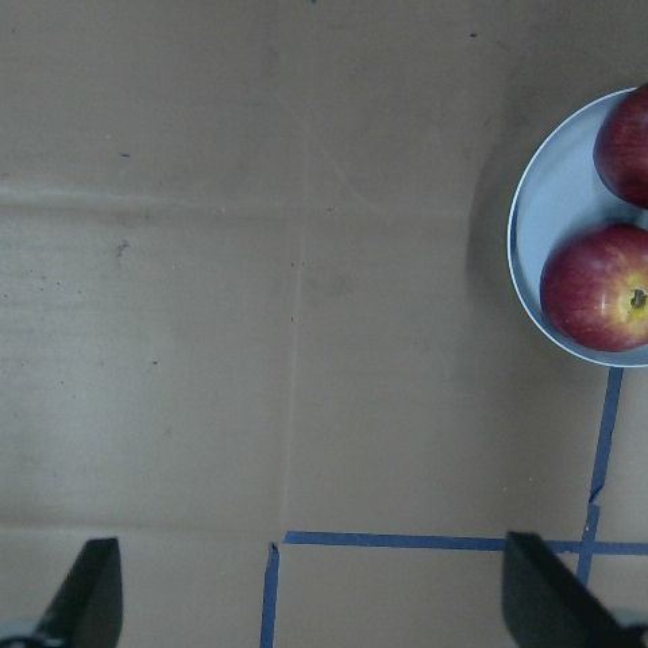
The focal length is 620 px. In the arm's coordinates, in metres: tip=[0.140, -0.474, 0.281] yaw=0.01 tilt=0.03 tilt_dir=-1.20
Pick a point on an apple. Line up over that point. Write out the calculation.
Apple: pixel (614, 282)
Where the gripper would land: (276, 359)
Gap right in the picture ≈ 0.196 m
Gap up in the picture ≈ 0.054 m
Picture right, in the arm's axes = (cos(yaw), sin(yaw)) = (cos(0.01), sin(0.01)) = (1.000, 0.010)
Picture up, in the arm's axes = (-sin(yaw), cos(yaw)) = (-0.010, 1.000)
Move = gap right × picture right + gap up × picture up = 0.196 × (1.000, 0.010) + 0.054 × (-0.010, 1.000) = (0.195, 0.056) m
Target = tip + move = (0.140, -0.474) + (0.195, 0.056) = (0.335, -0.418) m
Length of the move = √(0.195² + 0.056²) = 0.203 m
Already lined up (within 0.02 m)? 0.203 ≥ 0.02, so no
